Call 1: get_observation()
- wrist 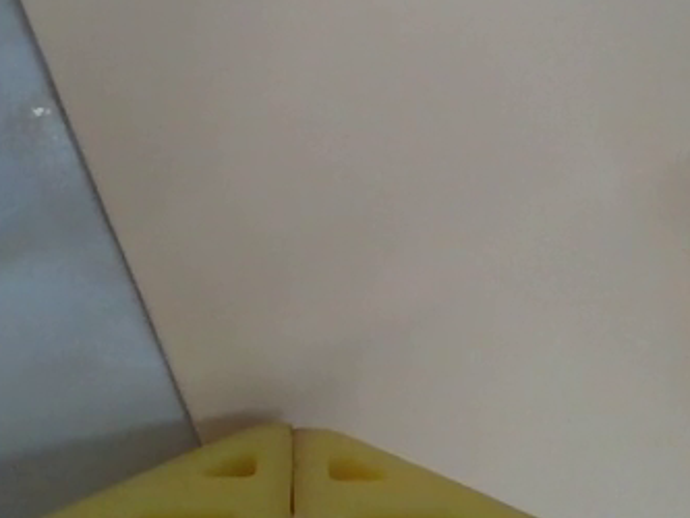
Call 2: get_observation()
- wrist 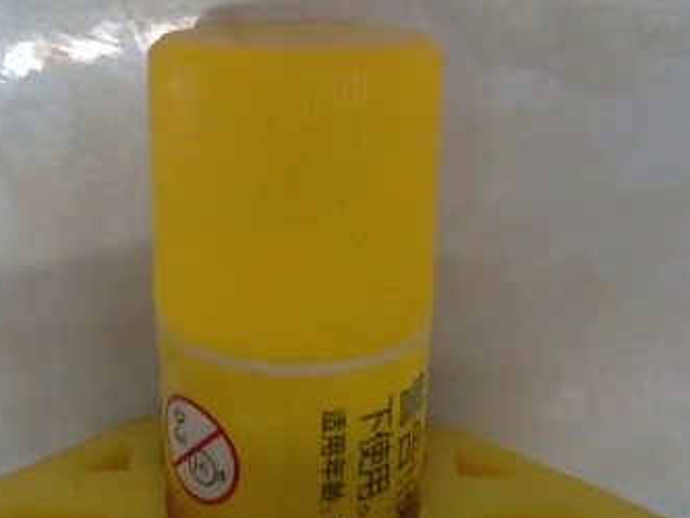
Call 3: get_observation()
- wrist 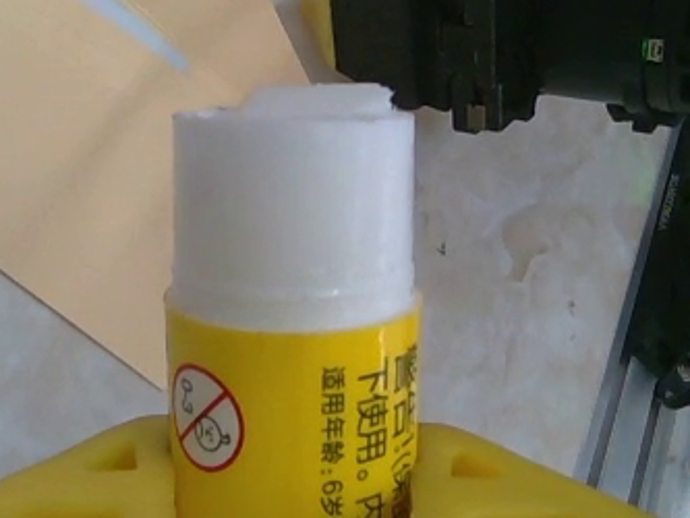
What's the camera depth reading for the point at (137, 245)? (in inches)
10.8 inches

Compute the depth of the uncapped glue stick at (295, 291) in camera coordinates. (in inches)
2.8 inches

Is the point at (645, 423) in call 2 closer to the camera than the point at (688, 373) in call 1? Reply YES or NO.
YES

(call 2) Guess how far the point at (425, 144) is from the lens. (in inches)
2.6 inches

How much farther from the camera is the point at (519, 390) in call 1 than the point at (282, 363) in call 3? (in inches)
1.7 inches

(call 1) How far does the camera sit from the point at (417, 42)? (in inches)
3.8 inches

